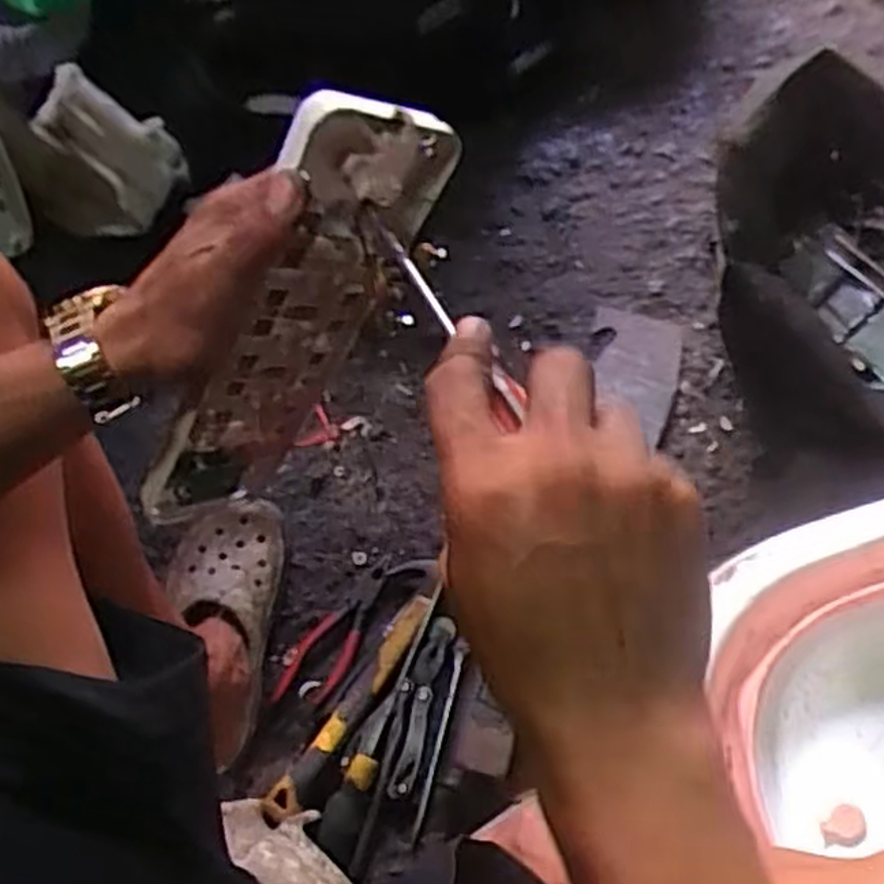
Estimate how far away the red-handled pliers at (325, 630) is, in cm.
90.1
